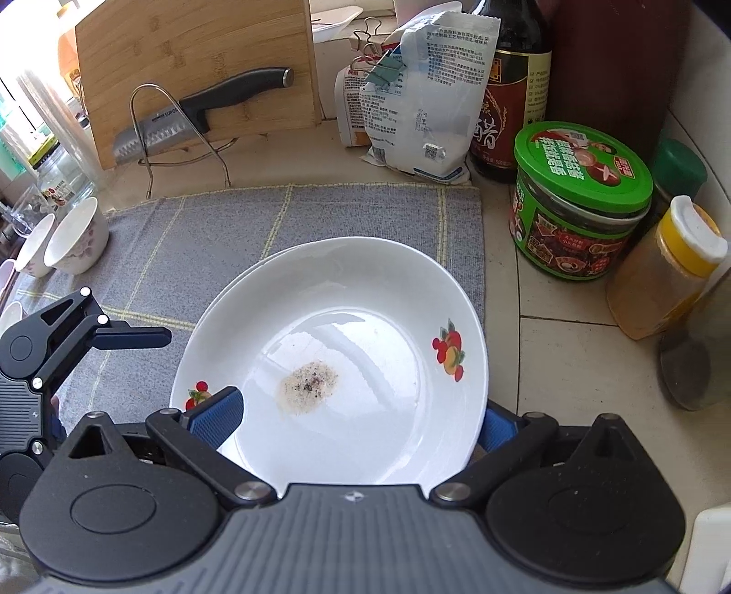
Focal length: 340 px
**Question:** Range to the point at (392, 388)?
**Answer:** 16.8 cm

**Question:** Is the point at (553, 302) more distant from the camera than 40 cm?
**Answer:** No

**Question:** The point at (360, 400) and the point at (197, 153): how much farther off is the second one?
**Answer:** 24.0 cm

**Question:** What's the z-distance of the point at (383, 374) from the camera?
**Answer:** 17.3 cm

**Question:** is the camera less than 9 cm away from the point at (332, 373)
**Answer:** No

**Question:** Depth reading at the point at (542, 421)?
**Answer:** 8.2 cm

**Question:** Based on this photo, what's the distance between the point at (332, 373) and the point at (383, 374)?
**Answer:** 2.8 cm

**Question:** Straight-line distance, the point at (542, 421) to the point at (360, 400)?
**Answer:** 10.4 cm

